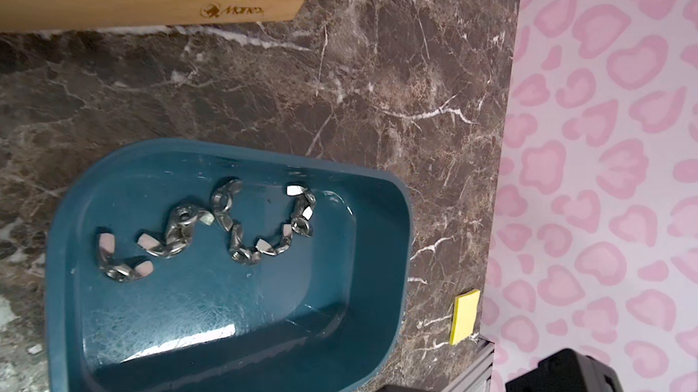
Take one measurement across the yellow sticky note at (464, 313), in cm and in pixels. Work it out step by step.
True size ≈ 8.1 cm
Edge pixels: (459, 341), (468, 292)
Size in pixels = √((468 - 459)² + (341 - 292)²) = 50 px
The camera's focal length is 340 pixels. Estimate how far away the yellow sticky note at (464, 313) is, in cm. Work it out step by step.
Depth = focal length × true size / size in pixels = 340 × 8.1 / 50 = 55.1 cm
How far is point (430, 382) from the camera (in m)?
0.529
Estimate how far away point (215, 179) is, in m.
0.227
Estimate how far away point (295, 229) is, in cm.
27.7
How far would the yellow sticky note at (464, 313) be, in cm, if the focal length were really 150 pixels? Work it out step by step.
Depth = focal length × true size / size in pixels = 150 × 8.1 / 50 = 24.3 cm
